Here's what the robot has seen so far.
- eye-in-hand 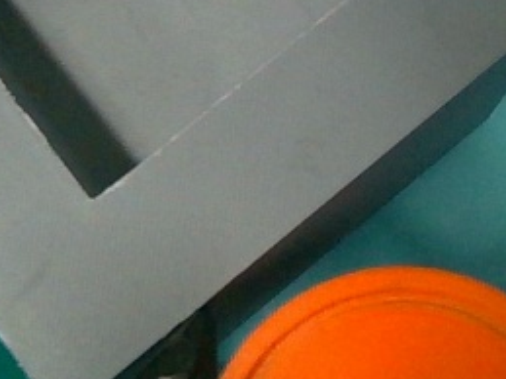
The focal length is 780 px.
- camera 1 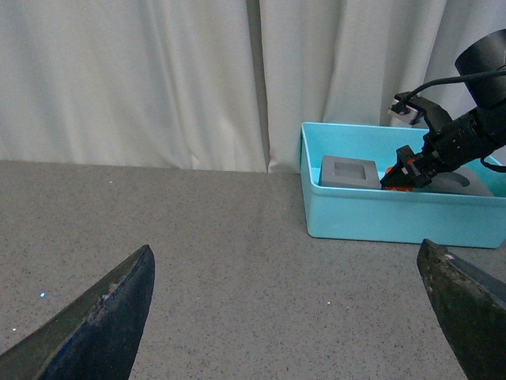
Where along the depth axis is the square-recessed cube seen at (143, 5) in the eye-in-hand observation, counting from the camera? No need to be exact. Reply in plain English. Roughly 12cm.
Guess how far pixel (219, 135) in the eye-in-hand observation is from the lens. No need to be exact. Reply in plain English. Close to 10cm.
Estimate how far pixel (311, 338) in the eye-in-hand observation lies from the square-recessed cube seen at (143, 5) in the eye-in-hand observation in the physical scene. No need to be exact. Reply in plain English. It comes to 6cm.
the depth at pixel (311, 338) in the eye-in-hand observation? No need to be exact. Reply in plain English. 9cm.
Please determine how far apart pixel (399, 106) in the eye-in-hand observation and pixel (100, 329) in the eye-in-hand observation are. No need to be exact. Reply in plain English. Straight line: 5cm.
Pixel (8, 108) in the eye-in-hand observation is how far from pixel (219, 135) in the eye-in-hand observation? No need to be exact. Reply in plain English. That's roughly 3cm.
